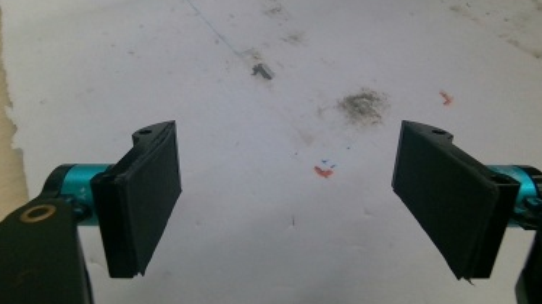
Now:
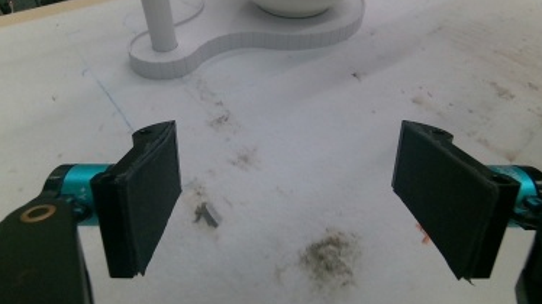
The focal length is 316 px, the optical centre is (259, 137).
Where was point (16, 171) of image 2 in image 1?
[108, 34]
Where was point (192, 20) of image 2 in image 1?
out of view
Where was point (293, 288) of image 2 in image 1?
[332, 122]
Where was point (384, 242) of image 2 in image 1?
[411, 101]
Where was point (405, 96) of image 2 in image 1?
[443, 4]
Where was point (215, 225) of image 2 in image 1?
[270, 78]
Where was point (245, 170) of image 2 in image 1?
[295, 45]
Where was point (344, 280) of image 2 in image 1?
[374, 120]
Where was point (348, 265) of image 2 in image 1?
[379, 112]
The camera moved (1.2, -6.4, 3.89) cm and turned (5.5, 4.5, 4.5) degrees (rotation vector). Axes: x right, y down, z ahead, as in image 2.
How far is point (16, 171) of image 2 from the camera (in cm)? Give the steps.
Match in image 1: (108, 34)
Lens distortion: small
Corrected for the turn = (108, 34) rotated by (-5.5, -4.5, -4.5) degrees = (74, 76)
Parallax in y = 76 - 171 = -95 px
Pixels from centre = 76 - 137 = -61 px
Depth = (focal length · move down - pixels from centre · move ahead) / parallax = (316 · (-6.4) - (-61) · 3.89) / (-95) = (-2022.4 - (-237.29)) / (-95) = -1785.11 / (-95) = 18.8 cm
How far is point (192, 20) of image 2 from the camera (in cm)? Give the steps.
Match in image 1: out of view, so can't triangulate
Depth ≈ 28.9 cm
